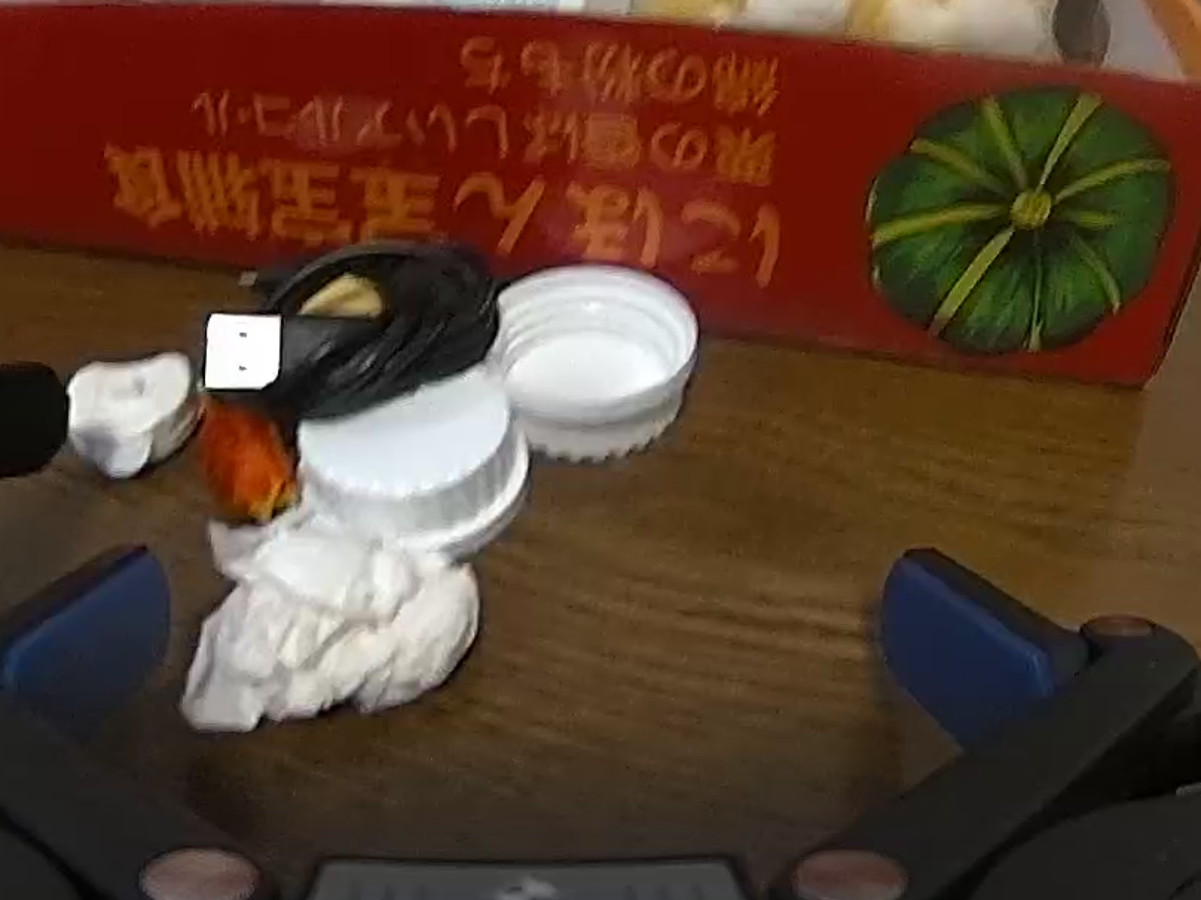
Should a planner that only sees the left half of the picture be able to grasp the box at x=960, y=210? No
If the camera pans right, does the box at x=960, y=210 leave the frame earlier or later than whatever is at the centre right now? Later
